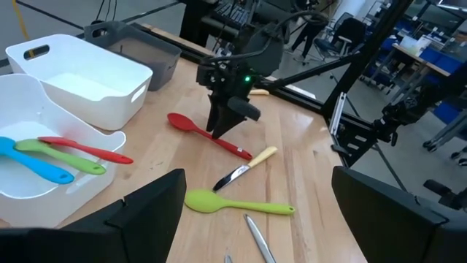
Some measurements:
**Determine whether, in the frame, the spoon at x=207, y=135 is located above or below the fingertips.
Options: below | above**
above

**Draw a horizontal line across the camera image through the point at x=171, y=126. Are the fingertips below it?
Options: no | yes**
yes

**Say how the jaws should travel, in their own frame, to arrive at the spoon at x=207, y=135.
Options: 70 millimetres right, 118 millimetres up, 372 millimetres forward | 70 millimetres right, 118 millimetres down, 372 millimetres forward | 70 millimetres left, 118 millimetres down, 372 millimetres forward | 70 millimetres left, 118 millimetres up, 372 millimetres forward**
70 millimetres left, 118 millimetres down, 372 millimetres forward

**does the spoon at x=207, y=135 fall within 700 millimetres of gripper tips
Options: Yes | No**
Yes

